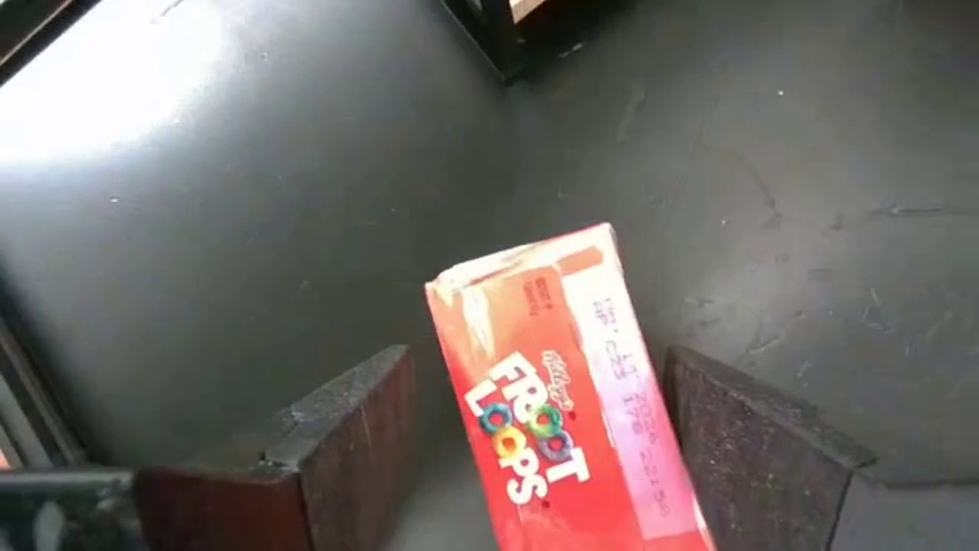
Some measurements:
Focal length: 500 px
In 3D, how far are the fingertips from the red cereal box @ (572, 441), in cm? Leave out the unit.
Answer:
1.7
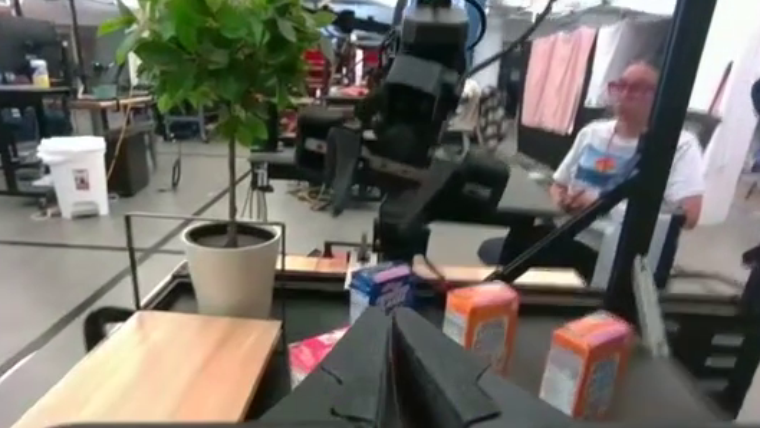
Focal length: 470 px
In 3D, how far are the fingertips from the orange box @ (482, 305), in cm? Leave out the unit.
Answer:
42.1
